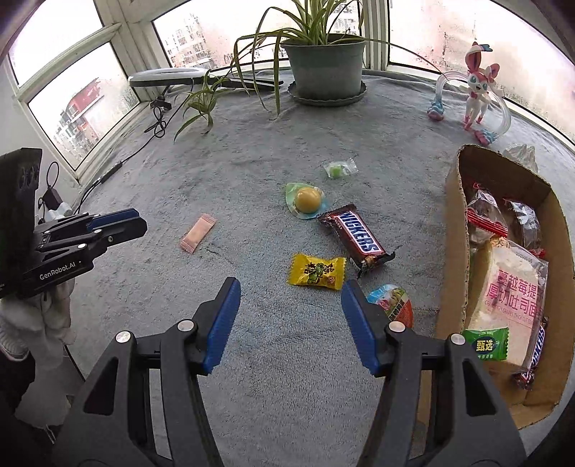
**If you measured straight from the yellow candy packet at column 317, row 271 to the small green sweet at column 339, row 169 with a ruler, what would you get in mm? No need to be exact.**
Approximately 123 millimeters.

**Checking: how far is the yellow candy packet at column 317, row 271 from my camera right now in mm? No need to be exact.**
I'd estimate 184 millimeters.

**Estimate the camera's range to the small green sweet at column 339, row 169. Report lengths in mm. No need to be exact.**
Somewhere near 243 millimeters.

